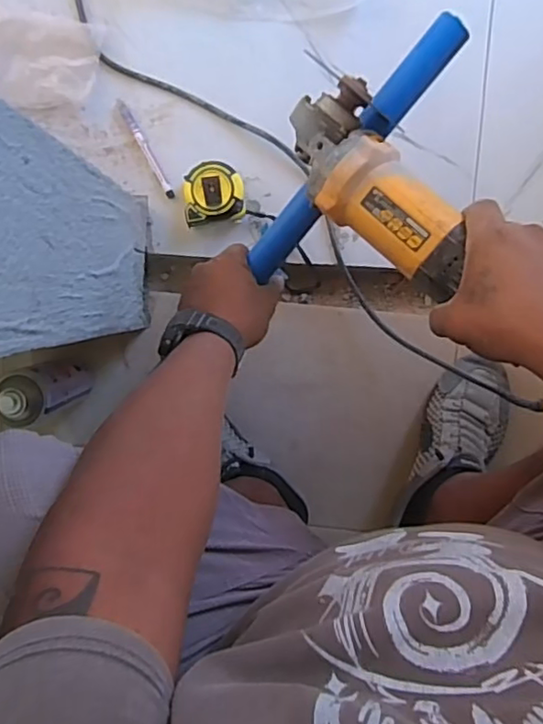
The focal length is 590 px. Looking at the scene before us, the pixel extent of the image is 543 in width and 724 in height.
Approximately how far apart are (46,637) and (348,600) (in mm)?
157

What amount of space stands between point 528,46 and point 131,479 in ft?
2.310

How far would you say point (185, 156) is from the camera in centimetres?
73.3

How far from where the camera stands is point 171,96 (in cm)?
72.7

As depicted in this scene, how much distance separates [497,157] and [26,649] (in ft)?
2.363

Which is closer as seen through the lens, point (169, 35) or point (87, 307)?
point (87, 307)

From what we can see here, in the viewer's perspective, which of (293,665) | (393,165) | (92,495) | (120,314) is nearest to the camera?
(293,665)

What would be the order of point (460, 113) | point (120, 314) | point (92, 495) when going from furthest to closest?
point (460, 113)
point (120, 314)
point (92, 495)

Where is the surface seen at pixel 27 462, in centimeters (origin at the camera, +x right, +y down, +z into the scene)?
(-16.3, 6.7, 39.3)

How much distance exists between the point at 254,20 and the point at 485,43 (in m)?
0.281

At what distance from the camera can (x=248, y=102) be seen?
72.5 cm

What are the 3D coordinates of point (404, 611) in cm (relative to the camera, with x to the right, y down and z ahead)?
(6.7, 12.7, 30.1)

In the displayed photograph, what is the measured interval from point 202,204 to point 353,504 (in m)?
0.440

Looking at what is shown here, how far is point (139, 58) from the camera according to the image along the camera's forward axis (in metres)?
0.722

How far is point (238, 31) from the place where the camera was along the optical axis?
28.33 inches

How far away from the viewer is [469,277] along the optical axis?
0.411 metres

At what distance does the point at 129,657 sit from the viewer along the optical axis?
0.264 metres

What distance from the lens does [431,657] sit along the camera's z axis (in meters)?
0.291

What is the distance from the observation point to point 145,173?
73.5cm

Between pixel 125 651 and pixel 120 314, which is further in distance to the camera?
pixel 120 314

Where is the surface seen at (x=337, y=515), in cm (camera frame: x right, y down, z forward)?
(9.0, 20.9, 80.8)

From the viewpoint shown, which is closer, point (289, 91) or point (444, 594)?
point (444, 594)

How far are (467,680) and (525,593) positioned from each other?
0.052 metres
